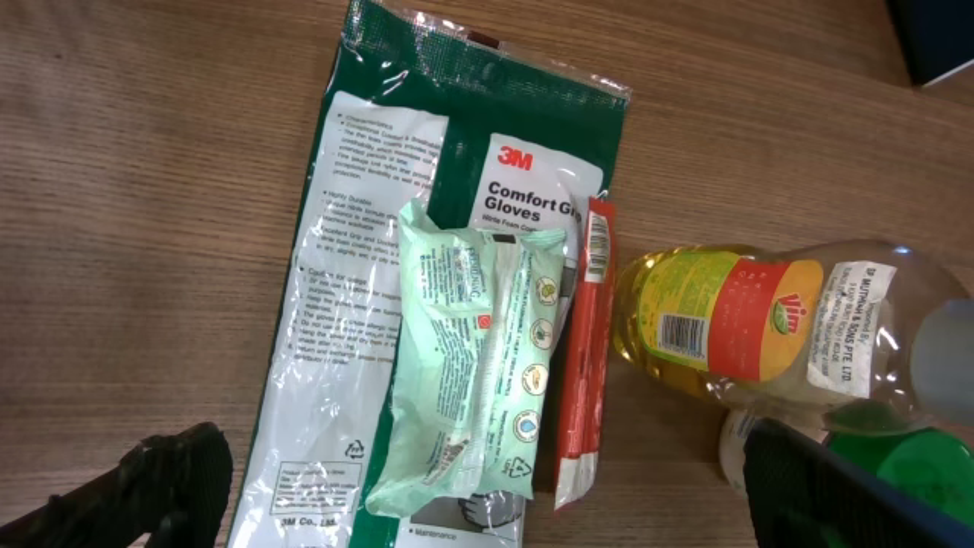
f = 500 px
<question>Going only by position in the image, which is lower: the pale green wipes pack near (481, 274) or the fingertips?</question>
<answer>The fingertips</answer>
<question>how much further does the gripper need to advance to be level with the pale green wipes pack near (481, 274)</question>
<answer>Approx. 10.4 centimeters</answer>
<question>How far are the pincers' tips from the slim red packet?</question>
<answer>Approx. 14.5 centimeters</answer>
